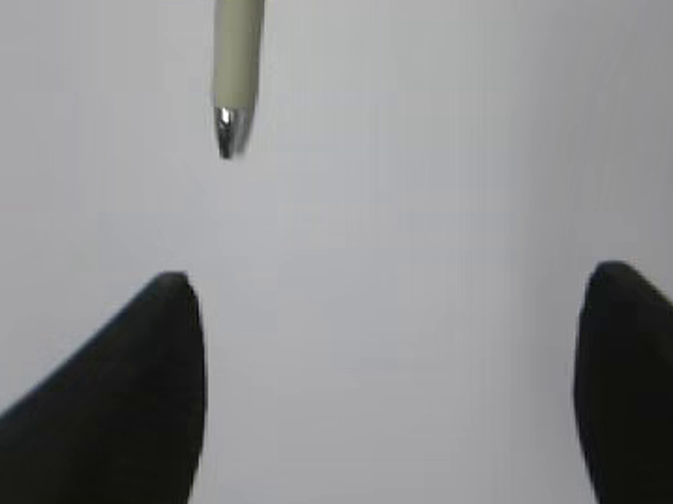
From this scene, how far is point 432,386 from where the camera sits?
0.943 ft

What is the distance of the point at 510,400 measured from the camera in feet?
0.931

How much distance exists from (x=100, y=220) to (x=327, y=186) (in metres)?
0.073

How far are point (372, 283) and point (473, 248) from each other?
3.3 centimetres

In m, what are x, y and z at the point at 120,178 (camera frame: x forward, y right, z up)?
(0.289, -0.066, 0.023)

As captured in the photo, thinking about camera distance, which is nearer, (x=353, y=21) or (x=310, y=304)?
(x=353, y=21)

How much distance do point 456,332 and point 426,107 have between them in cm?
6.9

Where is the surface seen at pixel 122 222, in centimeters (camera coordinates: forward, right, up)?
(29.3, -6.6, 1.0)

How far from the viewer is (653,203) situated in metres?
0.260

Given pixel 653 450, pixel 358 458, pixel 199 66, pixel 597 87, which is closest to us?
pixel 653 450

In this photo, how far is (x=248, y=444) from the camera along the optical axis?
305mm

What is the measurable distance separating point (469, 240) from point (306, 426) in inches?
3.14

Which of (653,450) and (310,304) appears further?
(310,304)

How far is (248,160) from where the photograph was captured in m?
0.280

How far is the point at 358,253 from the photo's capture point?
281 millimetres

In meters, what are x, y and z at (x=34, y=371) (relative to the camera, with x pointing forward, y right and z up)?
(0.313, -0.097, -0.038)

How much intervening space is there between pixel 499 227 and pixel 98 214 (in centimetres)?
12.4

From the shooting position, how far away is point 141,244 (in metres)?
0.294

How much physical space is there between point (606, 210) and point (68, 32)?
6.67 inches

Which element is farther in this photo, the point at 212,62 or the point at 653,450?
the point at 212,62

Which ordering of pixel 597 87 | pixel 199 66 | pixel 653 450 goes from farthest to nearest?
pixel 199 66
pixel 597 87
pixel 653 450

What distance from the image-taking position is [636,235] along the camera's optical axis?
0.263 m

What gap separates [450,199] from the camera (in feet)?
0.889
